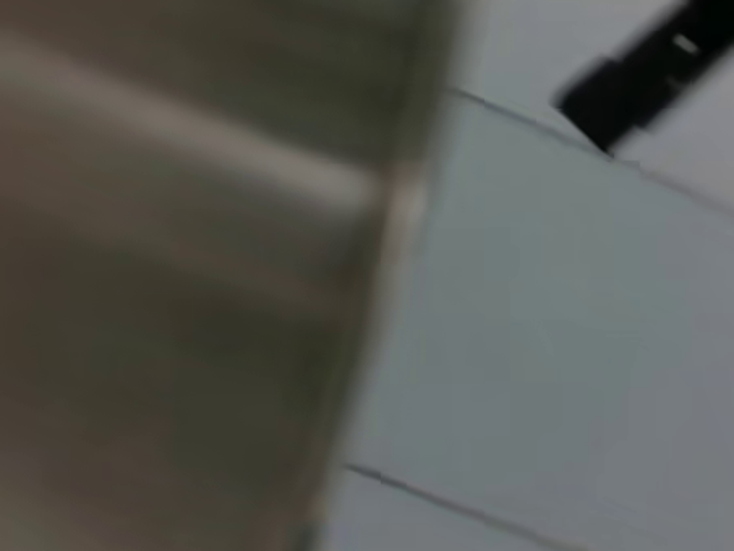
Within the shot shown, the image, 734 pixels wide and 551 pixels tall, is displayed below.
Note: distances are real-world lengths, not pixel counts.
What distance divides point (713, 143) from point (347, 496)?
44.9 cm

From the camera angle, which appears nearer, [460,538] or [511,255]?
[460,538]

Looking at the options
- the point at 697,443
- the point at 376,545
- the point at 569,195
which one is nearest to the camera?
the point at 376,545

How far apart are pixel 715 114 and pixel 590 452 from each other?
318 millimetres

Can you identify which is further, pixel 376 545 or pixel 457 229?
pixel 457 229

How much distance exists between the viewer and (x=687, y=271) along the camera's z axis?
774 millimetres

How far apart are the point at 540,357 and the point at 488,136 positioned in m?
0.223

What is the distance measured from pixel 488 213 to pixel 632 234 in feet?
0.415

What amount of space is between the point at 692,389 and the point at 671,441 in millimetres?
56

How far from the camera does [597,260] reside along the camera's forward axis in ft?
2.459

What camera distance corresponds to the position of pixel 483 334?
66.3 cm

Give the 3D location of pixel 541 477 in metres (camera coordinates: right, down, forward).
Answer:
(0.107, 0.123, 0.601)

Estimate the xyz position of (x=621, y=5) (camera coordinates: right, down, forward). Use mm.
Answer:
(194, -206, 742)

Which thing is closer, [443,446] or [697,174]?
[443,446]

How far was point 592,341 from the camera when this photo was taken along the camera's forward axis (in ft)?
2.273

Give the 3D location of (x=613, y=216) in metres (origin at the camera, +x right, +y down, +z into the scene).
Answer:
(0.199, -0.048, 0.789)

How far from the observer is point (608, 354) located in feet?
2.261

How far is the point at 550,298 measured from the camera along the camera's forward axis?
0.706 m

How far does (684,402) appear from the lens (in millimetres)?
682

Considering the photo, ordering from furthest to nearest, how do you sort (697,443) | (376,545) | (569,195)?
1. (569,195)
2. (697,443)
3. (376,545)

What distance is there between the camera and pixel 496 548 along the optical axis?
558mm

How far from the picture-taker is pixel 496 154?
2.616 ft

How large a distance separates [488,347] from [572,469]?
0.096 meters
